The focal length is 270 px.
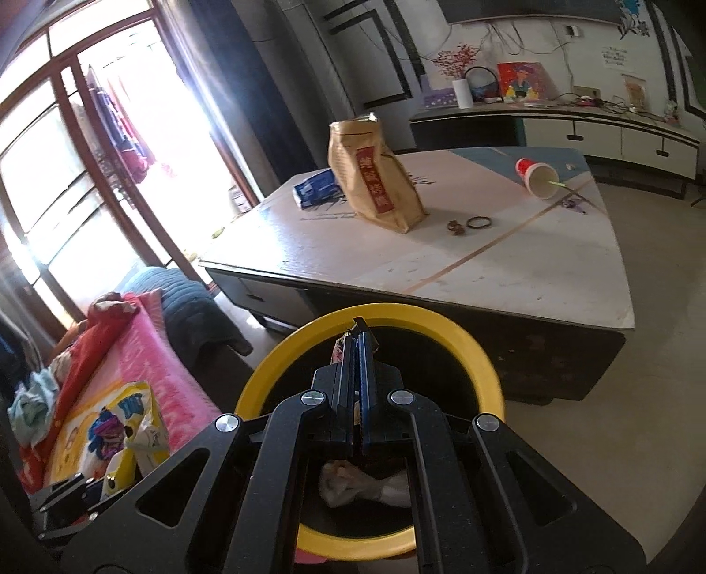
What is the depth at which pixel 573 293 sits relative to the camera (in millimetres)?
297

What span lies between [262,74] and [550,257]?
200.9 cm

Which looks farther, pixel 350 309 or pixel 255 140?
pixel 255 140

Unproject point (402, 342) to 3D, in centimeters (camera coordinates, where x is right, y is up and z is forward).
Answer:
(5.7, -7.1, 30.5)

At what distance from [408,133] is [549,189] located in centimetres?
179.3

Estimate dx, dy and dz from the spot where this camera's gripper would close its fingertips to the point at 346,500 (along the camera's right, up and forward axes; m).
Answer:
(-0.010, -0.232, 0.125)

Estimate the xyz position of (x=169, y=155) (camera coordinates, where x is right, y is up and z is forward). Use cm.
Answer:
(-161.9, 110.5, 181.0)

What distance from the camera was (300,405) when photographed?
74mm

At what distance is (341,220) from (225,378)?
582mm

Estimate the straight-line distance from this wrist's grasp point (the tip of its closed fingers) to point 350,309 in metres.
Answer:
0.197

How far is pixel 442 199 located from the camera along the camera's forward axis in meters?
0.608

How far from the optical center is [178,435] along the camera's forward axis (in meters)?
0.204

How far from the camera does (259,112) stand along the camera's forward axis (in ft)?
4.894

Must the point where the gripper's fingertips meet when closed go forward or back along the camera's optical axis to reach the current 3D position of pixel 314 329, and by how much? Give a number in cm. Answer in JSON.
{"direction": "forward", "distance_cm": 19.7}

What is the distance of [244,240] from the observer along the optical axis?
0.913m

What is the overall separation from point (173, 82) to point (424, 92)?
2176mm

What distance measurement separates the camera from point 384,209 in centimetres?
55.3

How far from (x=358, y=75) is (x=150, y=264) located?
2051 millimetres

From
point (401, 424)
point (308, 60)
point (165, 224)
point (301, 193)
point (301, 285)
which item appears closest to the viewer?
point (401, 424)

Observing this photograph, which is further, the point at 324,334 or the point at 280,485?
the point at 324,334

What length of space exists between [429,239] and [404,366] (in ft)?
0.932

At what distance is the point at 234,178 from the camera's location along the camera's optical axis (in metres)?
1.785

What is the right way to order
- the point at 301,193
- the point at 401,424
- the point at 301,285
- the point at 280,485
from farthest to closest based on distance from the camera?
the point at 301,193 → the point at 301,285 → the point at 401,424 → the point at 280,485

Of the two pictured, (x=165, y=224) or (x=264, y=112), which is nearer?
(x=264, y=112)

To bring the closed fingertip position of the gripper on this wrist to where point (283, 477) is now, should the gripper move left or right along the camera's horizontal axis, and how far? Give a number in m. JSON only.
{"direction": "left", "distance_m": 0.017}

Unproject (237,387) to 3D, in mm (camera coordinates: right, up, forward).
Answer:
(-363, -334, 755)

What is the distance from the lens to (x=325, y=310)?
0.623 meters
